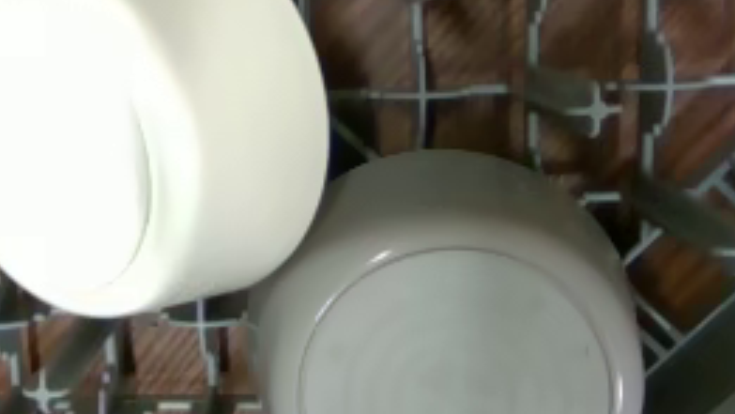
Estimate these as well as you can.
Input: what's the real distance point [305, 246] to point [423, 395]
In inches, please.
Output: 2 in.
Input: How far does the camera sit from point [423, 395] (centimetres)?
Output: 25 cm.
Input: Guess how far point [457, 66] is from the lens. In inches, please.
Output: 13 in.
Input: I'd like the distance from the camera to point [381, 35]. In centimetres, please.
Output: 32 cm.
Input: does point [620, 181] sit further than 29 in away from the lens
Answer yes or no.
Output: No.
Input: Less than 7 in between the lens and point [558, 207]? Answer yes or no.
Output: No.
